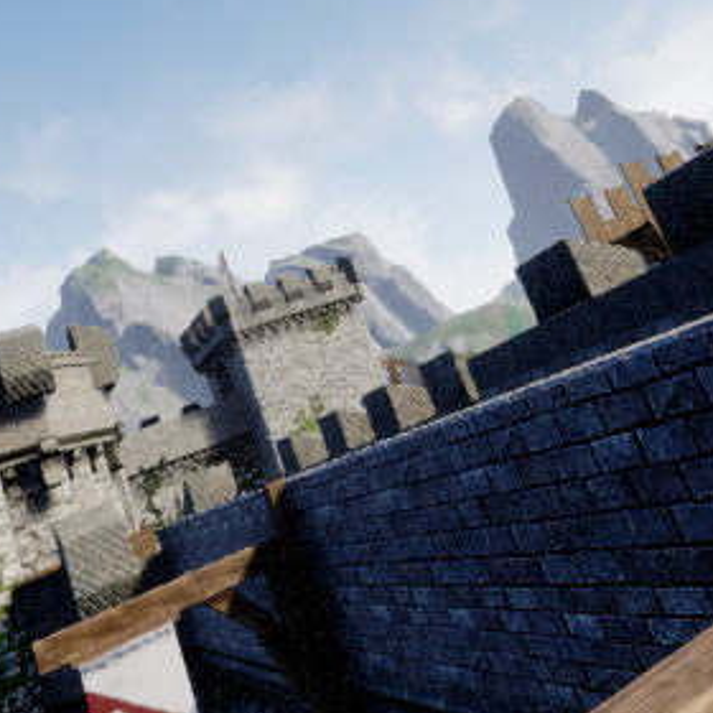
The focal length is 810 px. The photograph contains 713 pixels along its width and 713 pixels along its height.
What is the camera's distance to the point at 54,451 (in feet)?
81.2

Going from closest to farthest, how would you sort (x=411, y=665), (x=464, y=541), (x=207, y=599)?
(x=464, y=541) → (x=411, y=665) → (x=207, y=599)

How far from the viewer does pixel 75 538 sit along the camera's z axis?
18.9 meters

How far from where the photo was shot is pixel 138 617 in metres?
10.8

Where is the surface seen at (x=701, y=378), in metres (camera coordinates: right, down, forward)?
(1.96, 0.08, 4.73)

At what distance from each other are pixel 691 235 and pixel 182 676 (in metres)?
7.97

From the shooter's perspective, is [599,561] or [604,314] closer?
[599,561]

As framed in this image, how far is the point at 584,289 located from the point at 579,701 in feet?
19.6

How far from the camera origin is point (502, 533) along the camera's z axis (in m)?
7.14

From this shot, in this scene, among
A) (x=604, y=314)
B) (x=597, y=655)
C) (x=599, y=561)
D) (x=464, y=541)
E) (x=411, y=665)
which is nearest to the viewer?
(x=599, y=561)

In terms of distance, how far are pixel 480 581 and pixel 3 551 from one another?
15.5 meters

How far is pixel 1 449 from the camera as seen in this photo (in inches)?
957

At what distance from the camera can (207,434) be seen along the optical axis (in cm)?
5750

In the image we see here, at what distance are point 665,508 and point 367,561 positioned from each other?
16.5 feet

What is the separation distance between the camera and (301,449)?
2420 centimetres

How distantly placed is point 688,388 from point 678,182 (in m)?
5.48

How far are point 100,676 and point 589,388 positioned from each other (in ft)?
24.0

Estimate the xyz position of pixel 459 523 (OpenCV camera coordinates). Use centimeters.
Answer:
(93, 139, 774)

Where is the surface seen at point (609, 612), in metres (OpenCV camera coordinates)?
(1.79, 1.70, 6.22)

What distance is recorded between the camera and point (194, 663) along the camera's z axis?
19883 millimetres

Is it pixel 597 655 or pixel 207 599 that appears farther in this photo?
pixel 207 599

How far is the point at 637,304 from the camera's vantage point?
987cm

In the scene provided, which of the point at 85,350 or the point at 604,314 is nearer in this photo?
the point at 604,314
